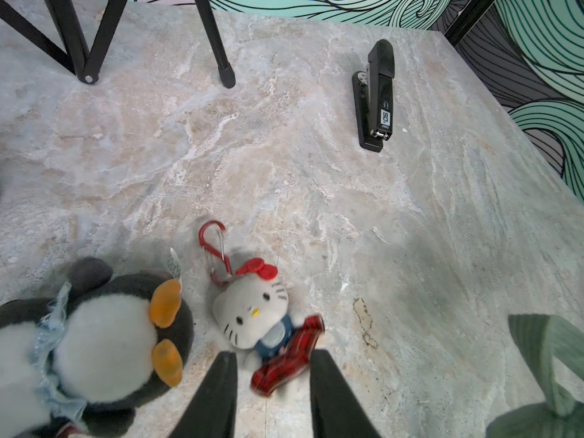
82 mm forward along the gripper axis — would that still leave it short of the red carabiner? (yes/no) yes
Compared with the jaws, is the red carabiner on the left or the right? left
